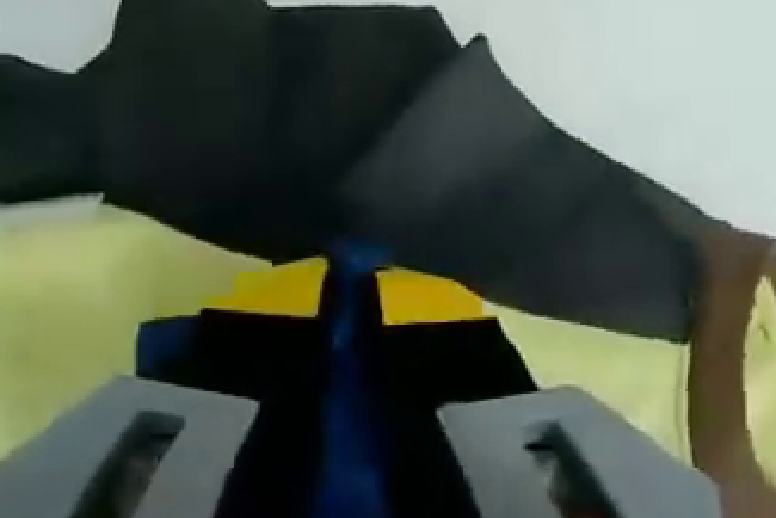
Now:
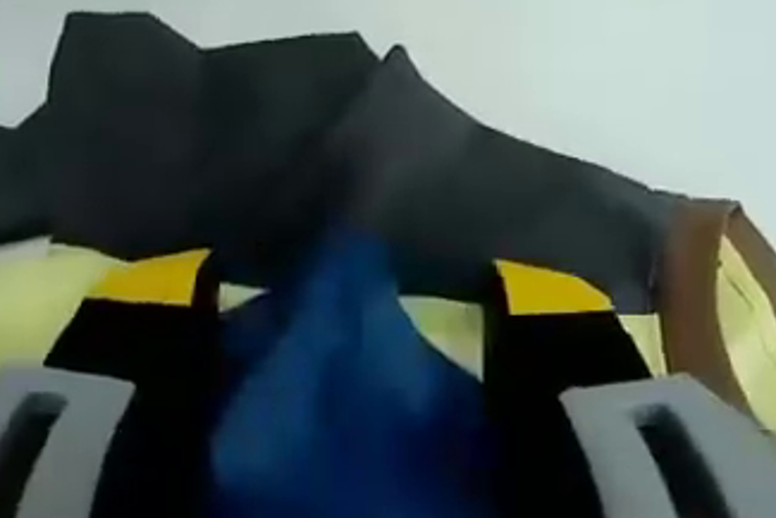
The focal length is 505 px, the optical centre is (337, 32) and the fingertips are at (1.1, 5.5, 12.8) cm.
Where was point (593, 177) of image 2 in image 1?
[649, 195]
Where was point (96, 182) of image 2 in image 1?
[154, 141]
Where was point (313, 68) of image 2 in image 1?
[390, 41]
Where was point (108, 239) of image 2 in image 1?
[162, 204]
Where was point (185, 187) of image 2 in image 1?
[246, 155]
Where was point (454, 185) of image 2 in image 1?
[519, 185]
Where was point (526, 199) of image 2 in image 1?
[584, 209]
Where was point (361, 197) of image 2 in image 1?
[427, 186]
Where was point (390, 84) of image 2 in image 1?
[468, 73]
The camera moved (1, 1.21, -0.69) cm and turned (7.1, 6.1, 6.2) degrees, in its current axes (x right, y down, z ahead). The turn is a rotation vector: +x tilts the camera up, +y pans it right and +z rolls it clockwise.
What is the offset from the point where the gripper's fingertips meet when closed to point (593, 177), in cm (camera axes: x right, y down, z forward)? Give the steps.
In image 1: (649, 195)
Lens distortion: too large to triangulate
Depth by eye ≈ 14.9 cm
Right of the camera ≈ 8.6 cm
Down from the camera ≈ 4.9 cm
Offset = (right, down, depth) - fingertips = (8.6, 4.9, 14.9) - (1.1, 5.5, 12.8) = (7.5, -0.6, 2.1) cm
Between the fingers? no
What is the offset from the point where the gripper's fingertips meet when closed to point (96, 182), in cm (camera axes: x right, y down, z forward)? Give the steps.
In image 1: (154, 141)
Lens distortion: too large to triangulate
Depth by eye ≈ 15.2 cm
Right of the camera ≈ -8.2 cm
Down from the camera ≈ 5.1 cm
Offset = (right, down, depth) - fingertips = (-8.2, 5.1, 15.2) - (1.1, 5.5, 12.8) = (-9.3, -0.4, 2.4) cm
Between the fingers? no
